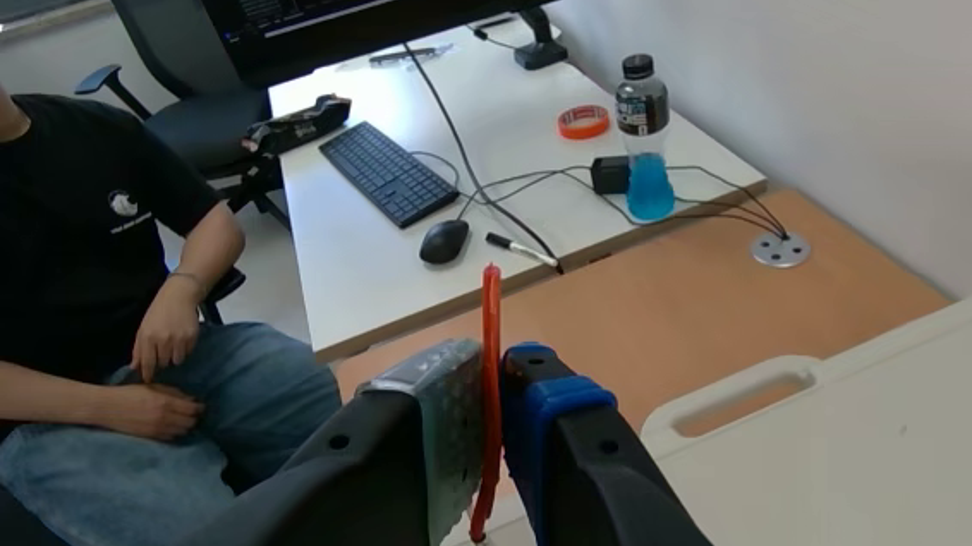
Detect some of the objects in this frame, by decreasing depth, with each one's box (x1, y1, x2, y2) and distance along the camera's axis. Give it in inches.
- orange tape roll: [558, 105, 610, 141], 46.1 in
- black keyboard: [319, 122, 459, 228], 43.5 in
- black power adapter: [591, 156, 630, 196], 39.3 in
- black computer mouse: [421, 220, 471, 264], 38.3 in
- blue drink bottle: [617, 55, 675, 221], 33.0 in

